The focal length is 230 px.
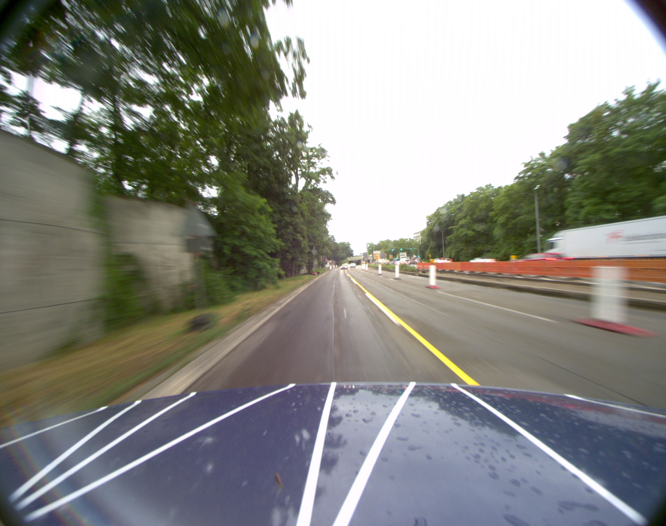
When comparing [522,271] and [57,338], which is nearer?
[57,338]

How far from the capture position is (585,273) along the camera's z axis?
12.5 m

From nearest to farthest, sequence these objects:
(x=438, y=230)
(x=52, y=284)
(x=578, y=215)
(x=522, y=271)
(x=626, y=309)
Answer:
1. (x=52, y=284)
2. (x=626, y=309)
3. (x=522, y=271)
4. (x=578, y=215)
5. (x=438, y=230)

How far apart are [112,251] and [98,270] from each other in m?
0.57

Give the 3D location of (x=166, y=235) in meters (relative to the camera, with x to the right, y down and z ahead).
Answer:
(-5.96, -1.07, 8.32)

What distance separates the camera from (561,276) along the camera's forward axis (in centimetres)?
1392

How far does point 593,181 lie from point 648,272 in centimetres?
1902

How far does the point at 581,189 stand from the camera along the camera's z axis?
23.2 meters

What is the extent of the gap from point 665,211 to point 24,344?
34266mm

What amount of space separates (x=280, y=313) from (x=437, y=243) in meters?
73.6

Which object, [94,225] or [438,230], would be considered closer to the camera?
[94,225]

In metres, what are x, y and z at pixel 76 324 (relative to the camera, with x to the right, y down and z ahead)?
(-5.28, 1.20, 4.80)

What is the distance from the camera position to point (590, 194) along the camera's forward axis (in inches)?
924

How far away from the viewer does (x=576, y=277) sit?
42.6 ft

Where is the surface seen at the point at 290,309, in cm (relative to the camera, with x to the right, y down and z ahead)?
(-166, 167, 894)

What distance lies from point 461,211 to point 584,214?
112 ft

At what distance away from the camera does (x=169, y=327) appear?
6.51 meters

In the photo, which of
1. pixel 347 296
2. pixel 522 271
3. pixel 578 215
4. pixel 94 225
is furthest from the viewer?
pixel 578 215

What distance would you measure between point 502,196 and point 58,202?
162ft

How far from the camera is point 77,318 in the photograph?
4820 millimetres

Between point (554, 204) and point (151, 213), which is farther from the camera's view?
point (554, 204)

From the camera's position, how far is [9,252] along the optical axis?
12.7 feet

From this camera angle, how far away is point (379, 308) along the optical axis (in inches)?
328
